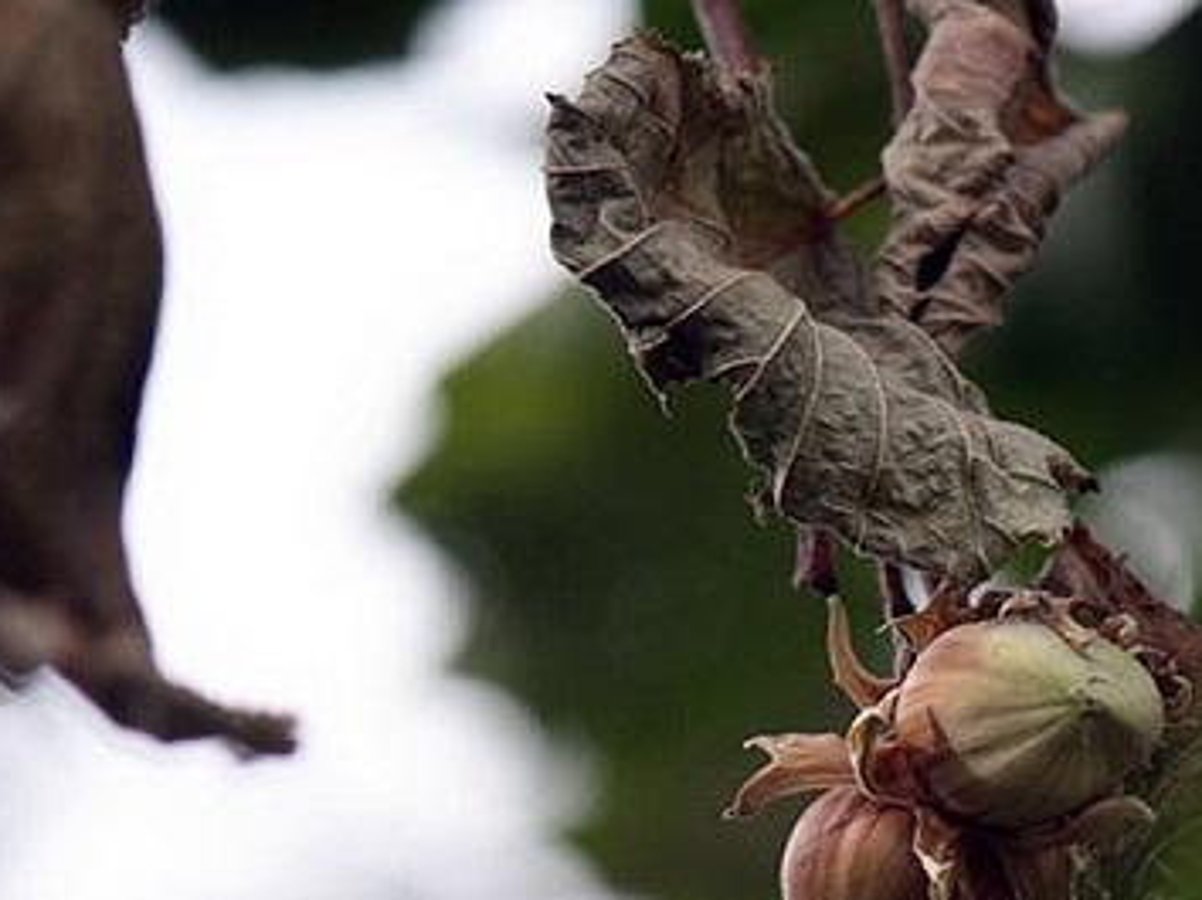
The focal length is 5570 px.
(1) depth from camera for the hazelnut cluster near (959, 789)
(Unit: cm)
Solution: 36.8 centimeters.
